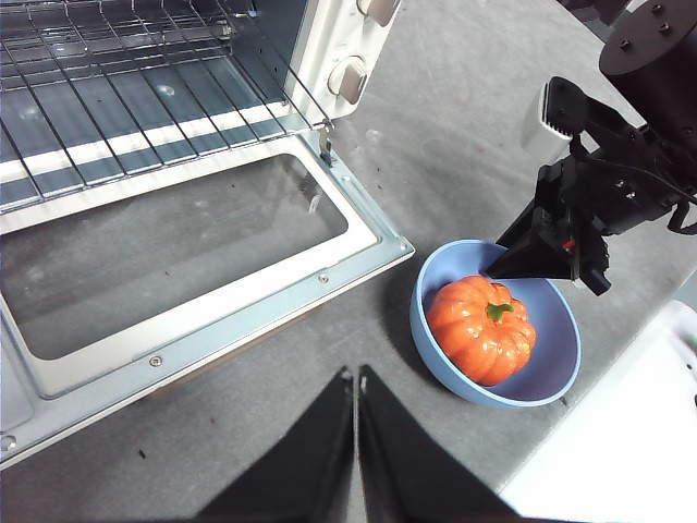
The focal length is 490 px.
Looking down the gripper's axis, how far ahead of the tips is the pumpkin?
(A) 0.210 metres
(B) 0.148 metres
A

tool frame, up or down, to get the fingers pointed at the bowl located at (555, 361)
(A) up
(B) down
B

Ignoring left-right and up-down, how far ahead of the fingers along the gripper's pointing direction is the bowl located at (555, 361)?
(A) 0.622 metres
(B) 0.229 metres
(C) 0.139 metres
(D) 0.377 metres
B

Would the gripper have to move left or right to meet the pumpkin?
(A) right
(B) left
A

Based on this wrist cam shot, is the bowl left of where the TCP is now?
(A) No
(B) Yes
A

